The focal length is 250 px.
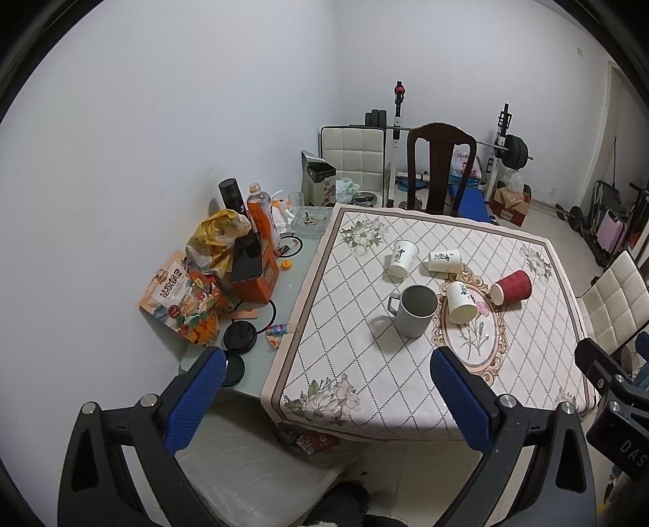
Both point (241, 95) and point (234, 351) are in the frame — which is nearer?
point (234, 351)

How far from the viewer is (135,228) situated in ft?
1.303

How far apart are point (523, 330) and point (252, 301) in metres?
0.757

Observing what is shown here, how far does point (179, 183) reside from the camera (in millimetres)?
499

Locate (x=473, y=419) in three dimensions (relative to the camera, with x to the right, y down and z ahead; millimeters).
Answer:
(53, 52, 67)

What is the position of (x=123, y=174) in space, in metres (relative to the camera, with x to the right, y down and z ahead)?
(-0.397, -0.197, 0.336)

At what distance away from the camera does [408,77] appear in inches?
64.92

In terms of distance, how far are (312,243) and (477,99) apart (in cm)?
229.2

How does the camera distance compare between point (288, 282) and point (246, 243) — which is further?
point (288, 282)

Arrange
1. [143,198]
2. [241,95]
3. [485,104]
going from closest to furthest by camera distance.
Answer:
[143,198] < [241,95] < [485,104]

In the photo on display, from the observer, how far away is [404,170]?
2401 millimetres

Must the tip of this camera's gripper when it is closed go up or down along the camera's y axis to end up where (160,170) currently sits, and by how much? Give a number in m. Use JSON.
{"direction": "up", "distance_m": 0.268}

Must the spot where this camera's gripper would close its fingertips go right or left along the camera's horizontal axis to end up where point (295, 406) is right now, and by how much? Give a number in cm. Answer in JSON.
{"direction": "left", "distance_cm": 6.3}

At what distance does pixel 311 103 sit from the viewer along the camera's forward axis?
1.208m

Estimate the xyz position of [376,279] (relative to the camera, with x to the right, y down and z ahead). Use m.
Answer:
(0.136, 0.013, 0.673)

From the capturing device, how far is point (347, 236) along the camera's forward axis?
2.634ft

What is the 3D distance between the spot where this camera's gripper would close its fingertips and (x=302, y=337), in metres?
0.463

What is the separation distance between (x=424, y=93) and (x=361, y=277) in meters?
2.152

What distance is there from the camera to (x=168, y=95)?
37.1 cm

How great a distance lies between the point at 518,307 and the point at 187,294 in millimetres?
877

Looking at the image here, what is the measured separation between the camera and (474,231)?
2.562 ft

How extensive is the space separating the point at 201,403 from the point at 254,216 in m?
0.642

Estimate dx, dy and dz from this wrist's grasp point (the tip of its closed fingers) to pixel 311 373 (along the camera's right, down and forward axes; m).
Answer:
(-0.032, 0.180, 0.382)

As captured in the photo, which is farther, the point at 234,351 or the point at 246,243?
the point at 246,243

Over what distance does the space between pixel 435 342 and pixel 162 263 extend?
664mm

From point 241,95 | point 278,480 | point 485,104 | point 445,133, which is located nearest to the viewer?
point 278,480

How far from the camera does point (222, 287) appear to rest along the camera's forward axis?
2.102 feet
